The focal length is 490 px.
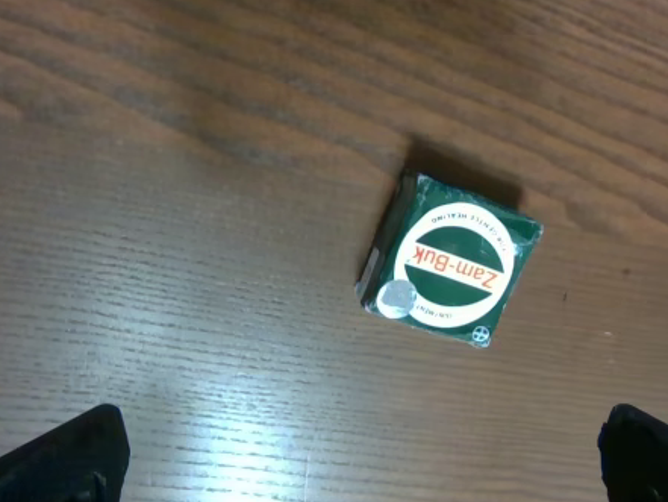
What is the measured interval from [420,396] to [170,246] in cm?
14.3

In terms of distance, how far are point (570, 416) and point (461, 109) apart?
18.3 cm

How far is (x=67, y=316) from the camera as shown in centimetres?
21.1

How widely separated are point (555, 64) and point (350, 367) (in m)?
0.173

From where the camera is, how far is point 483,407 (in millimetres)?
259

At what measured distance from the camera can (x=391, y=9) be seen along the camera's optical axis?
0.207 meters

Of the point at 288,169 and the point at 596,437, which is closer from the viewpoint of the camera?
the point at 288,169

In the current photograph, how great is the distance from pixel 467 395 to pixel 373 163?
0.132 metres

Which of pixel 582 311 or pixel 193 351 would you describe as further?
pixel 582 311

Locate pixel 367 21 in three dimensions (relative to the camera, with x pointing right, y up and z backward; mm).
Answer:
(14, 96, -207)

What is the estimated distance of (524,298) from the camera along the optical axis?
24.9 cm

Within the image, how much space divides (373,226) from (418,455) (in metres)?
0.127

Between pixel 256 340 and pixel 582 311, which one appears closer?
pixel 256 340

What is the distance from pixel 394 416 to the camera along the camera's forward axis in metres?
0.250

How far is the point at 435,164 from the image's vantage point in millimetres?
225

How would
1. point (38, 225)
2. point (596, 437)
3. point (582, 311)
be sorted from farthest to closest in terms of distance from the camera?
point (596, 437), point (582, 311), point (38, 225)

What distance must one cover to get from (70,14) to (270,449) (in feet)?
0.669

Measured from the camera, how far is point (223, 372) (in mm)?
229

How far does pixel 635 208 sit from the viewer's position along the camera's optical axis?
250mm

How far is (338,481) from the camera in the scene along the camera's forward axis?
252 mm

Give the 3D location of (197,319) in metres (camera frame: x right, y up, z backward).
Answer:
(-0.060, -0.030, -0.221)

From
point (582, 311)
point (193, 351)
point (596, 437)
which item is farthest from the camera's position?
point (596, 437)

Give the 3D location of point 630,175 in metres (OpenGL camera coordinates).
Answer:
(0.153, 0.039, -0.245)
